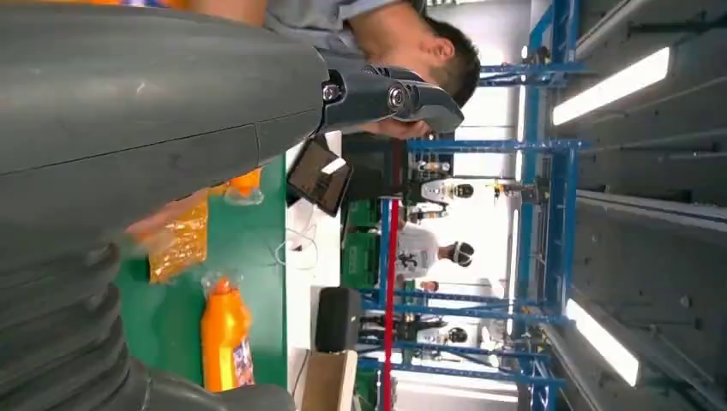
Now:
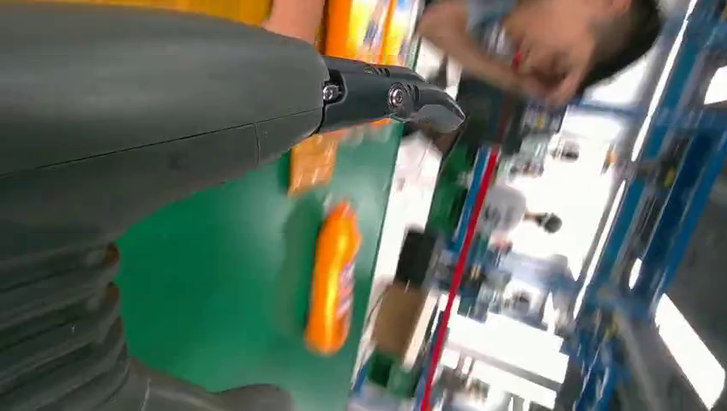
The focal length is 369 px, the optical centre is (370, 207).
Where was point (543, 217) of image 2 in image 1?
[454, 251]
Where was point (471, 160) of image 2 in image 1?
[375, 211]
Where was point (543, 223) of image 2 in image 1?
[456, 258]
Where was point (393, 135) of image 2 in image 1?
[277, 200]
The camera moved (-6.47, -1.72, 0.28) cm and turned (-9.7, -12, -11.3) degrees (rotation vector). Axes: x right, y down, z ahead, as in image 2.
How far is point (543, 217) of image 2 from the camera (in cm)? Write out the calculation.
Match in image 1: (454, 251)
Lens distortion: small
Corrected for the turn = (454, 251) rotated by (9.7, 12, 11.3) degrees = (534, 214)
Disparity in x = 534 - 543 = -9 px, too small to triangulate
Depth: about 246.3 cm
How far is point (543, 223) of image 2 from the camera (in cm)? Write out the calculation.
Match in image 1: (456, 258)
Lens distortion: small
Corrected for the turn = (456, 258) rotated by (9.7, 12, 11.3) degrees = (534, 221)
Disparity in x = 534 - 543 = -9 px, too small to triangulate
Depth: about 246.4 cm
